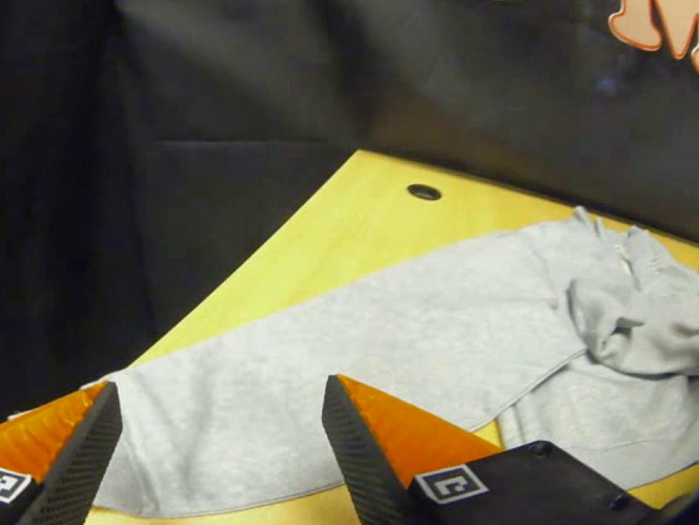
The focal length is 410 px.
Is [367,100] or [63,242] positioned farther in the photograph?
[367,100]

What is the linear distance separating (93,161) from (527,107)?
26.90 inches

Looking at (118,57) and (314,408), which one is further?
(118,57)

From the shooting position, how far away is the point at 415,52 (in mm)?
540

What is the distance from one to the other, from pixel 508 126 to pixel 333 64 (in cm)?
30.2

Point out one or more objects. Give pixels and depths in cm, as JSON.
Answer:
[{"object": "grey garment", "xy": [504, 346], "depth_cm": 29.9}, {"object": "yellow table", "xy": [353, 220], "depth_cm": 45.9}]

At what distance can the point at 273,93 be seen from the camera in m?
0.578

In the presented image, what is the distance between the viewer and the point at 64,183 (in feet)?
1.443

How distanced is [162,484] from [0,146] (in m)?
0.425

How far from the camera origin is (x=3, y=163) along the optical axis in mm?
314

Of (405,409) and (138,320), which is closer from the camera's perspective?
(405,409)

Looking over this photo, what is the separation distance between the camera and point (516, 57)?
50.3 centimetres

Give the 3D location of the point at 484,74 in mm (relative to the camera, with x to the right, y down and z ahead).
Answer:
(230, -307, 536)

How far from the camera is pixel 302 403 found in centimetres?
24.9

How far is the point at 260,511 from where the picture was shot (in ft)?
0.588

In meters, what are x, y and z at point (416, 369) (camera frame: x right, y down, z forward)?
(0.052, 0.087, 0.281)

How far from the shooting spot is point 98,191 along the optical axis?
0.532 m

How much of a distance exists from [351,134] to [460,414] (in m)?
0.540
